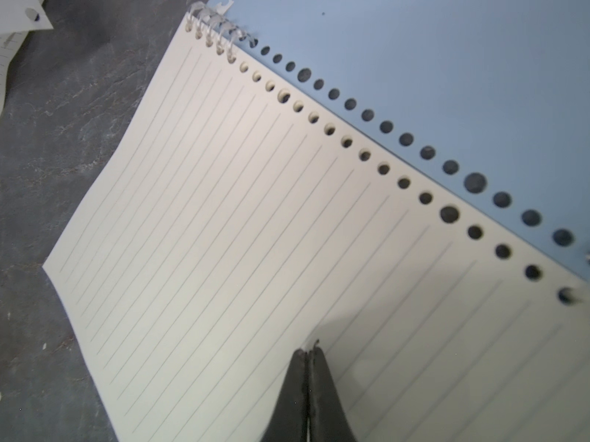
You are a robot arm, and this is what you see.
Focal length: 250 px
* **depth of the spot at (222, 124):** 12 cm
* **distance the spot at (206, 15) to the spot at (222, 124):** 6 cm
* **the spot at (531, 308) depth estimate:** 7 cm
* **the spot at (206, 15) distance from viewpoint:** 14 cm
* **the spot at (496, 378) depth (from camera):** 7 cm
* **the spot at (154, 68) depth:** 15 cm
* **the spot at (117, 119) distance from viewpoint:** 16 cm
